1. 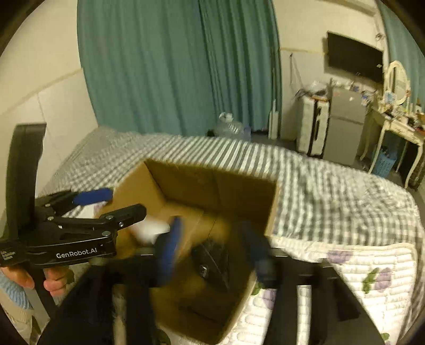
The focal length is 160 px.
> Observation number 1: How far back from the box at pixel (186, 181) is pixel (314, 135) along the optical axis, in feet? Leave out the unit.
3.6
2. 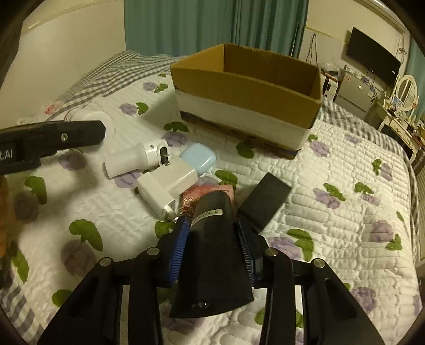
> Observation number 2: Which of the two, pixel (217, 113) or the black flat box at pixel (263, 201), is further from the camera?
pixel (217, 113)
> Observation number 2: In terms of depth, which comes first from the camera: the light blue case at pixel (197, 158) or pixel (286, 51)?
light blue case at pixel (197, 158)
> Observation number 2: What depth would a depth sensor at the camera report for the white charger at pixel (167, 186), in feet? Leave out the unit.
0.6
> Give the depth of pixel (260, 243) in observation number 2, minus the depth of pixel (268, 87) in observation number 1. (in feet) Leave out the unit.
-5.3
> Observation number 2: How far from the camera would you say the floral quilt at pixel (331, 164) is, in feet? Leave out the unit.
0.8
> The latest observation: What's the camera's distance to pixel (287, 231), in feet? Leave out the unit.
0.6
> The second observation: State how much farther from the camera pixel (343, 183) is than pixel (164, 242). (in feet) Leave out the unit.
0.4
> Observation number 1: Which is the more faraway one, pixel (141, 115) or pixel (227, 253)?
pixel (141, 115)
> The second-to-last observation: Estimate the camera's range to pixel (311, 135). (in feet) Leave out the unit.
4.5
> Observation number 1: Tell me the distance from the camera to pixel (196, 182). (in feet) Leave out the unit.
0.8
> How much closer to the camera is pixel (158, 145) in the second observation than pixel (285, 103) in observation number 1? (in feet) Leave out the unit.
4.8
